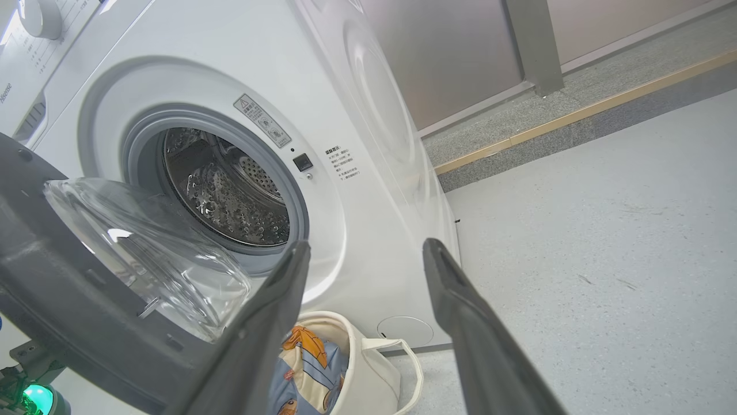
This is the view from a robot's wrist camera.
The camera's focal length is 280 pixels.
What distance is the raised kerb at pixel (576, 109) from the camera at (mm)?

Depth: 893 millimeters.

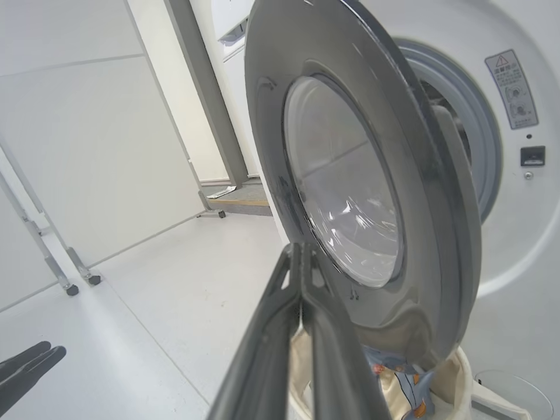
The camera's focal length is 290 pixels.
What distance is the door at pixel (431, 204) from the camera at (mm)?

Depth: 184 millimeters.

